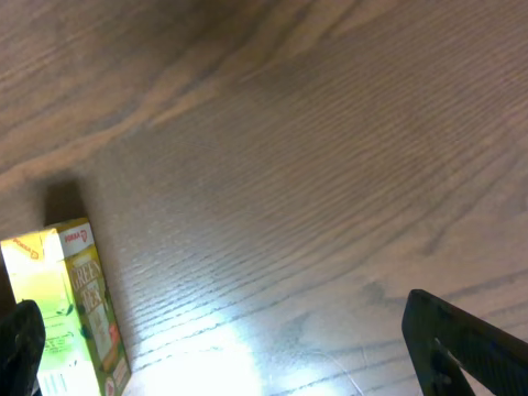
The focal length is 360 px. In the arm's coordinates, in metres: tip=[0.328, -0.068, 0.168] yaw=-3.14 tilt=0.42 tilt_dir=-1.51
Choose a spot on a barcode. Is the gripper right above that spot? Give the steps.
Barcode: at (51, 378)
Going straight down, the gripper lands at: (223, 240)
Gap right in the picture ≈ -0.109 m
Gap up in the picture ≈ -0.084 m
Picture right, in the arm's axes = (cos(yaw), sin(yaw)) = (cos(-3.14), sin(-3.14)) = (-1.000, -0.002)
Picture up, in the arm's axes = (-sin(yaw), cos(yaw)) = (0.002, -1.000)
Move = gap right · picture right + gap up · picture up = -0.109 · (-1.000, -0.002) + (-0.084) · (0.002, -1.000) = (0.109, 0.084) m
Goal = tip + move = (0.328, -0.068) + (0.109, 0.084) = (0.437, 0.016) m
Distance to move = √(0.109² + 0.084²) = 0.138 m
Lined up (within 0.02 m)? 0.138 ≥ 0.02, so no
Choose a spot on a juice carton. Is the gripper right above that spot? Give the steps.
Juice carton: at (51, 257)
Going straight down, the gripper lands at: (223, 240)
Gap right in the picture ≈ -0.107 m
Gap up in the picture ≈ -0.005 m
Picture right, in the arm's axes = (cos(yaw), sin(yaw)) = (cos(-3.14), sin(-3.14)) = (-1.000, -0.002)
Picture up, in the arm's axes = (-sin(yaw), cos(yaw)) = (0.002, -1.000)
Move = gap right · picture right + gap up · picture up = -0.107 · (-1.000, -0.002) + (-0.005) · (0.002, -1.000) = (0.107, 0.005) m
Goal = tip + move = (0.328, -0.068) + (0.107, 0.005) = (0.435, -0.063) m
Distance to move = √(0.107² + 0.005²) = 0.107 m
Lined up (within 0.02 m)? 0.107 ≥ 0.02, so no
